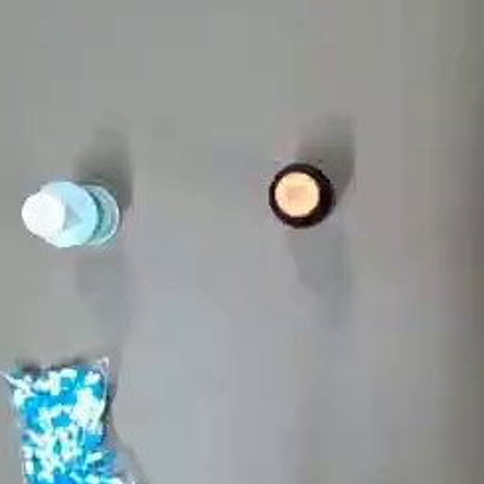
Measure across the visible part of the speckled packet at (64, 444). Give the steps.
Real size: about 7.5 cm
Edges: (23, 452), (112, 435)
Apparent size = sqrt((112 - 23)^2 + (452 - 435)^2) = 91 px
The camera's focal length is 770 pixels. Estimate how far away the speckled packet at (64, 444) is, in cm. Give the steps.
Depth = focal length * real size / apparent size = 770 * 7.5 / 91 = 63.5 cm
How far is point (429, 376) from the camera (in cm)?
61.8
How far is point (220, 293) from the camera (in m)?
0.612
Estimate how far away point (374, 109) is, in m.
0.588
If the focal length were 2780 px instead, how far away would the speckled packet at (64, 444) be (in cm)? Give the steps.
Depth = focal length * real size / apparent size = 2780 * 7.5 / 91 = 229.1 cm
